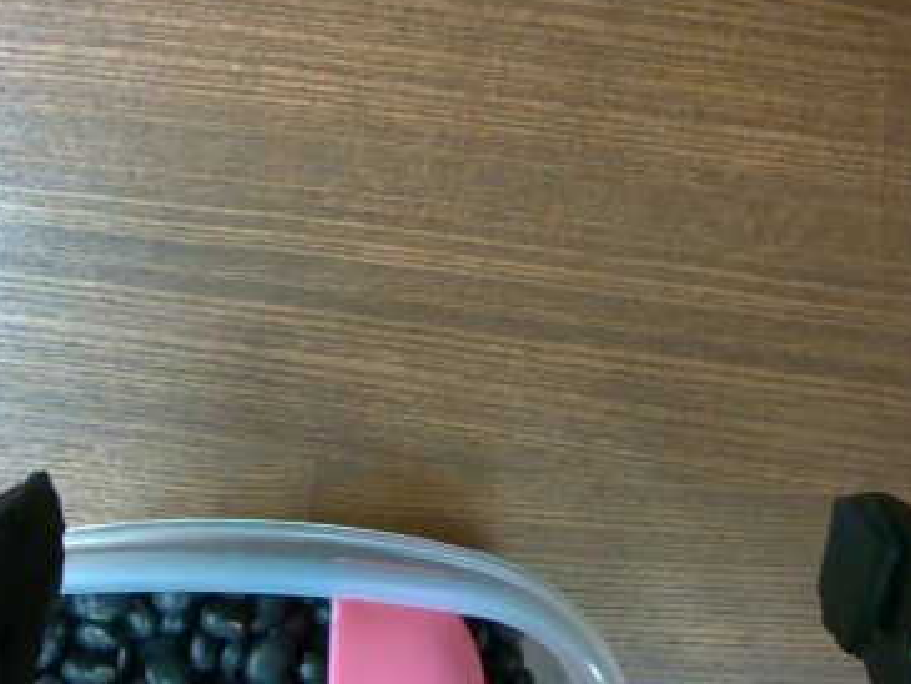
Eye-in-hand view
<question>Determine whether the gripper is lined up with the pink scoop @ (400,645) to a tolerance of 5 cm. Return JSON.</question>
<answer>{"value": false}</answer>
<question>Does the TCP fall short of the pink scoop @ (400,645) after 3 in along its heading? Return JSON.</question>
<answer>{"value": false}</answer>
